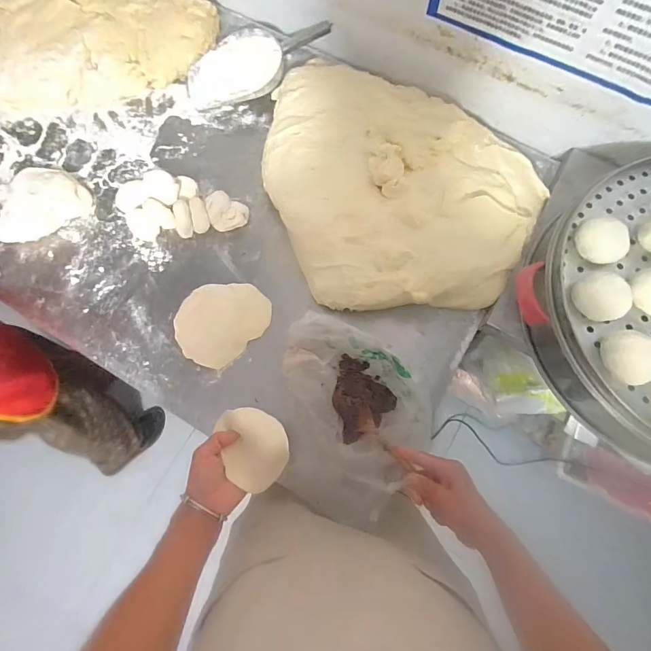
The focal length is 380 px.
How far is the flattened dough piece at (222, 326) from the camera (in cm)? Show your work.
Opposite edges: (172, 322), (270, 322)
Real size ≈ 17.2 cm
Apparent size = 270 - 172 = 98 px
Depth = focal length · real size / apparent size = 380 · 17.2 / 98 = 66.7 cm
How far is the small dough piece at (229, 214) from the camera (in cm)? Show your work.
Opposite edges: (206, 211), (249, 211)
Real size ≈ 8.0 cm
Apparent size = 249 - 206 = 43 px
Depth = focal length · real size / apparent size = 380 · 8.0 / 43 = 70.7 cm
